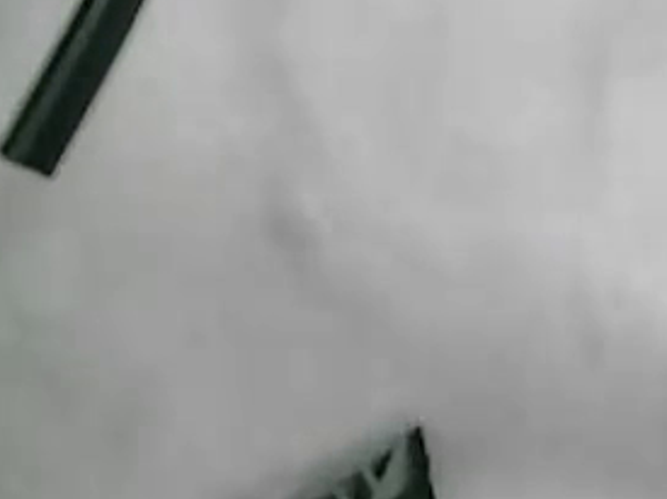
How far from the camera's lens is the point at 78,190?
4.98 inches

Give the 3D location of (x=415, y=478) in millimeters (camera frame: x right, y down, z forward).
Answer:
(9, 25, 121)

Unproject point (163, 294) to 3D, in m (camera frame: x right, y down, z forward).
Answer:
(-0.019, 0.005, 0.128)

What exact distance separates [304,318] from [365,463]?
1.8 cm

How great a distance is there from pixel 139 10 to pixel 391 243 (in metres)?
0.036

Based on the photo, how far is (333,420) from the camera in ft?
0.420

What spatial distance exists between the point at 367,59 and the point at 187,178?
0.024 meters

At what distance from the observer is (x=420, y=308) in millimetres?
122

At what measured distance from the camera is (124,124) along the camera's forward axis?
0.123 metres

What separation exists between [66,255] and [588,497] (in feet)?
0.215

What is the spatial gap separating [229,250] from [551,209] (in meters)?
0.036

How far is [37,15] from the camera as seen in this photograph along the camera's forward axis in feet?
0.400

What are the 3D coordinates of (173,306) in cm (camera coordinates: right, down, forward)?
(-1.8, 0.7, 12.8)

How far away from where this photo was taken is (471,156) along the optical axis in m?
0.116

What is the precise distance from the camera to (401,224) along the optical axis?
4.73 inches

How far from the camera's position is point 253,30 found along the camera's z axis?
11.7 centimetres

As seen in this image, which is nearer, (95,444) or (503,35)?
(503,35)

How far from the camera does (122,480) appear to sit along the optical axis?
13.6cm

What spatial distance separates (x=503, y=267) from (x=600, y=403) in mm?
19
